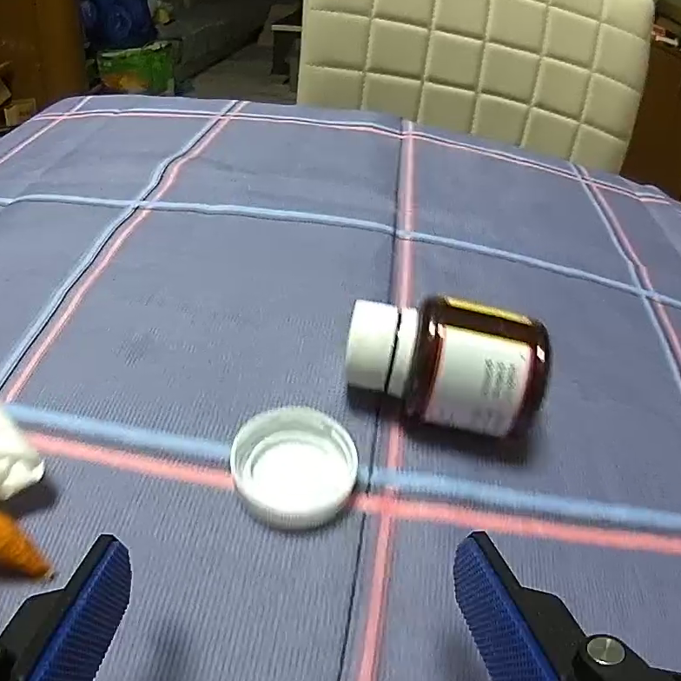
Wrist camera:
Hey, how wide's the loose white cap? Use centimeters. Roughly is fine. Just the number.
4
Find the brown pill bottle and give the pixel.
x=455, y=368
